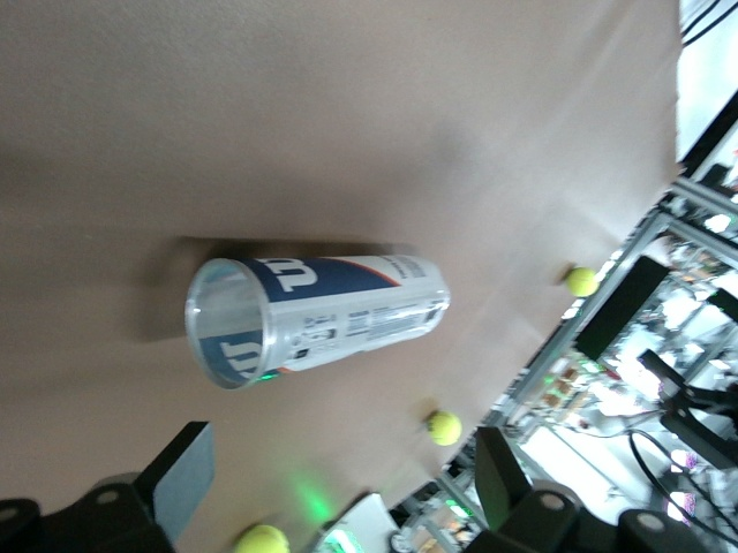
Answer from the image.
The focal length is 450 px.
Input: Project the fingertip-to-can seen at (x=329, y=315) vector onto the approach axis: how long is it? A rough figure will do. Reply in plain English. It may not be in the frame, in which case answer can't see it.
Output: It's 11 centimeters.
